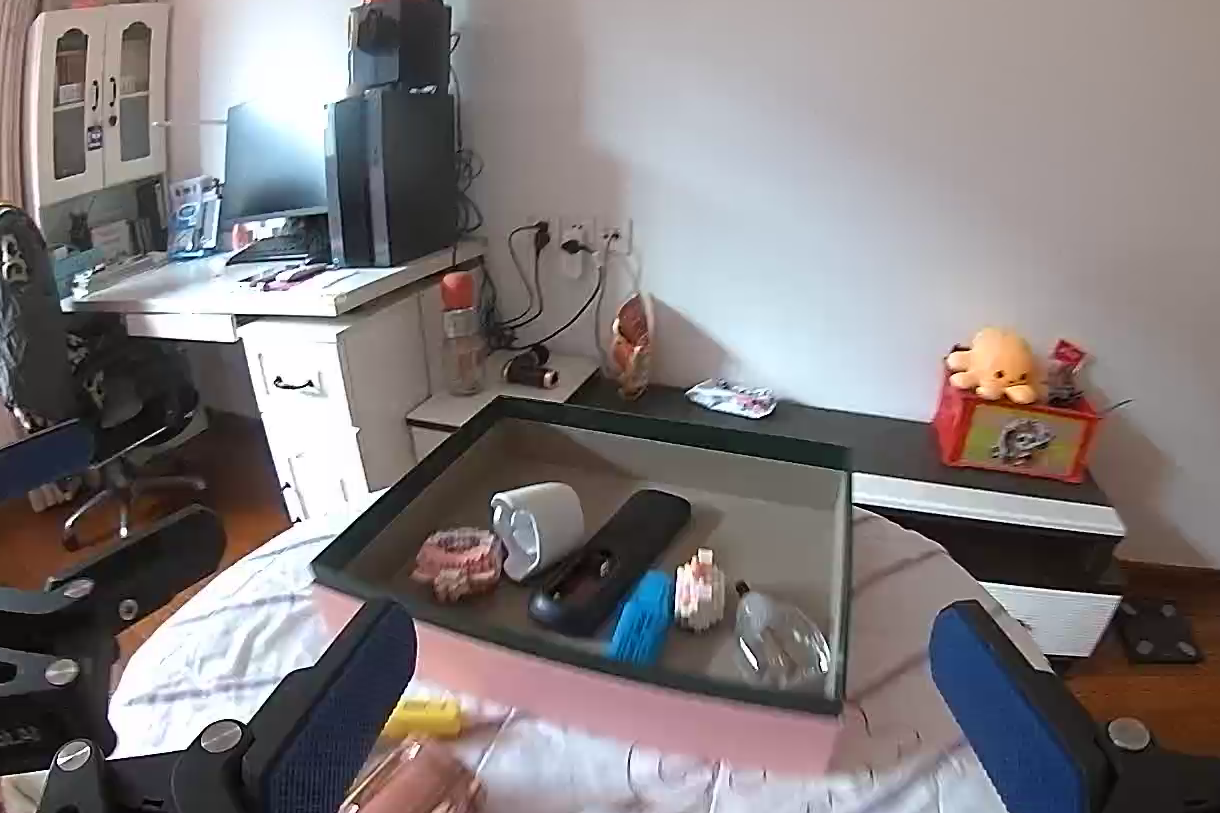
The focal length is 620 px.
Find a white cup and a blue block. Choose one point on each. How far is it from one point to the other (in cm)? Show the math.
White cup: at (536, 522), depth ~ 36.0 cm
Blue block: at (641, 615), depth ~ 33.1 cm
Gap across the image ~ 7.9 cm
Depth gap = 36.0 - 33.1 = 2.9 cm
Straight-line distance = sqrt(gap across the image**2 + depth gap**2) = sqrt(7.9**2 + 2.9**2) = 8.4 cm
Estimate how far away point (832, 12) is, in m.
1.04
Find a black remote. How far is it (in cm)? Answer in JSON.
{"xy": [611, 562], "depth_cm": 37.1}
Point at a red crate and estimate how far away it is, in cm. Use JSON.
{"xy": [1016, 435], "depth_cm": 109.9}
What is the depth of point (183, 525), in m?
0.11
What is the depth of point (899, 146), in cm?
112.7
